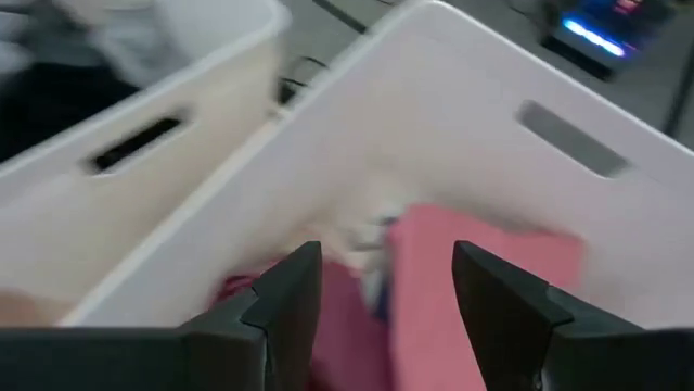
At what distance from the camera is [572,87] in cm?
22.7

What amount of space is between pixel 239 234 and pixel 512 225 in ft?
0.836

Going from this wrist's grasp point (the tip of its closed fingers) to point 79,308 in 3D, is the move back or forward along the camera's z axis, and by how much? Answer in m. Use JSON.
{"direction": "forward", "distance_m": 0.048}

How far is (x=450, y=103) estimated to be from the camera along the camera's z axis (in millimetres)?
292

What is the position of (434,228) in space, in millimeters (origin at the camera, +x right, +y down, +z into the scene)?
(70, 27, 300)

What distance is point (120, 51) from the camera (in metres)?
0.409

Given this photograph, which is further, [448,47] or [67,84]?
[67,84]

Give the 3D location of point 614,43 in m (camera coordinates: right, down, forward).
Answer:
(1.524, -0.886, 2.021)

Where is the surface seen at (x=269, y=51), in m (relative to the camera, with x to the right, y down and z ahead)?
(-0.068, -0.121, 0.292)

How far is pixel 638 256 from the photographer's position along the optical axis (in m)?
0.264

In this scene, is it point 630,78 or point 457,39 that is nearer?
point 457,39

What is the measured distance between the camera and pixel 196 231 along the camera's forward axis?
0.624ft

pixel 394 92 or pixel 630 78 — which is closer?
pixel 394 92

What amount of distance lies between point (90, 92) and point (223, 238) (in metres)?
0.240

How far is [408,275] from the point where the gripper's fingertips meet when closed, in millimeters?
172

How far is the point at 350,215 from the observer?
35.5cm

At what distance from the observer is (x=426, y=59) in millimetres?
274

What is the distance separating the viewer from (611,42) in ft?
6.643

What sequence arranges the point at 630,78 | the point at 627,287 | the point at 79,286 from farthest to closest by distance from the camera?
the point at 630,78
the point at 79,286
the point at 627,287

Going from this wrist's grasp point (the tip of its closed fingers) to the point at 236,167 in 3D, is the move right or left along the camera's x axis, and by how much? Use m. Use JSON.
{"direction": "left", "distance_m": 0.073}

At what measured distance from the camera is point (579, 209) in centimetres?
28.1

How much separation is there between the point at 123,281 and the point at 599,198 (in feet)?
1.031

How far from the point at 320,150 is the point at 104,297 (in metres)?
0.160

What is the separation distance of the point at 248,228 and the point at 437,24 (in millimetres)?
194

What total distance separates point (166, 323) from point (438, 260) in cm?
19.9

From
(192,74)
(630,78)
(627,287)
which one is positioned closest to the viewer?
(192,74)

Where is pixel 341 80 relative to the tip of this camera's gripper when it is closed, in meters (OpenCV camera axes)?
(-0.018, -0.094, 0.121)
